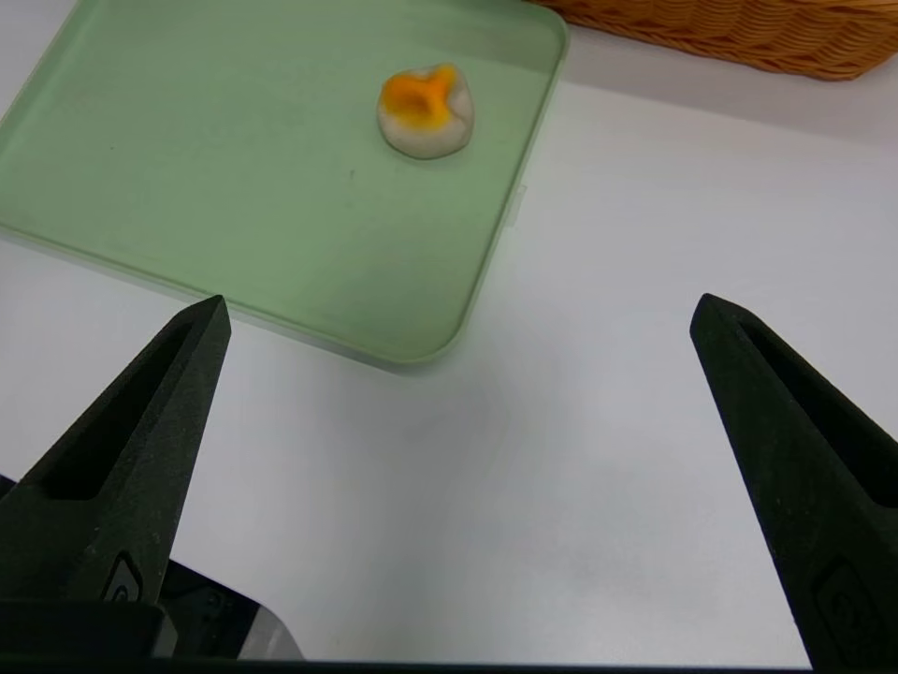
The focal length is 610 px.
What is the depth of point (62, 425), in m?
0.375
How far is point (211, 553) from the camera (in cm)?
33.5
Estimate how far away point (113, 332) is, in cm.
39.0
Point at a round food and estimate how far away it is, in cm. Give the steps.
Pixel: (424, 106)
Endpoints: (379, 122), (473, 104)
Size in pixels = √((473 - 379)² + (122 - 104)²) = 96 px
True size ≈ 5.9 cm
Depth = focal length × true size / size in pixels = 610 × 5.9 / 96 = 37.5 cm
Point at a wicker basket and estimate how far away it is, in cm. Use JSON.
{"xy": [818, 38], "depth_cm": 33.8}
